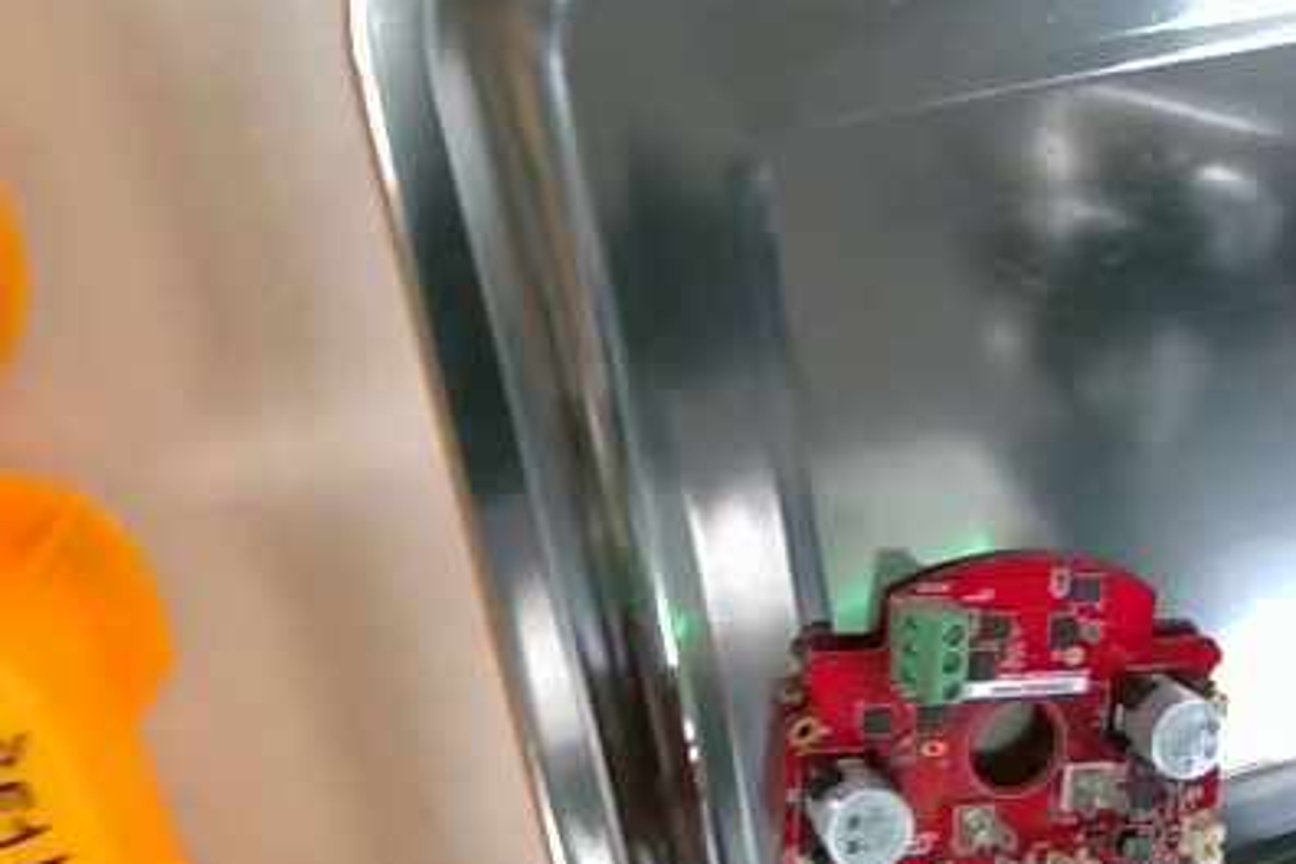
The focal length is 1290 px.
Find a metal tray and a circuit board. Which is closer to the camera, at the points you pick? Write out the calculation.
Metal tray: pixel (1202, 119), depth ≈ 22.2 cm
Circuit board: pixel (996, 774), depth ≈ 24.8 cm
Depths: 22.2 < 24.8
Closer: metal tray
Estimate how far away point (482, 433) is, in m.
0.181
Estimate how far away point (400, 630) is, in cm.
22.3
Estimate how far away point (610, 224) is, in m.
0.206
